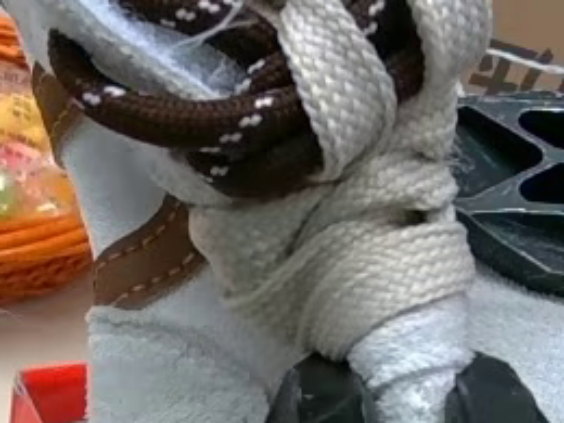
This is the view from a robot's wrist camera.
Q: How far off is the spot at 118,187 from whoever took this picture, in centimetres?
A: The range from the camera to the spot at 118,187 is 10.9 centimetres.
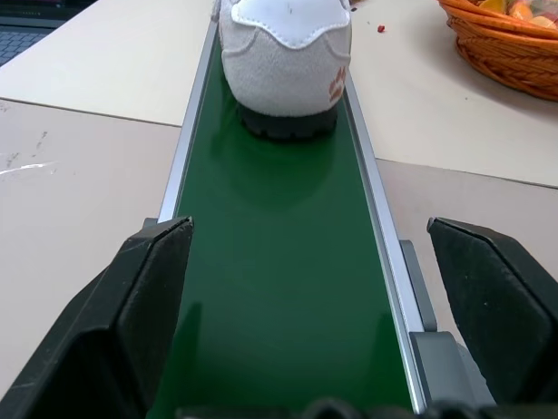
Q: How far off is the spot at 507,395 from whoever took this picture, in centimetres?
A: The range from the camera to the spot at 507,395 is 6.8 centimetres.
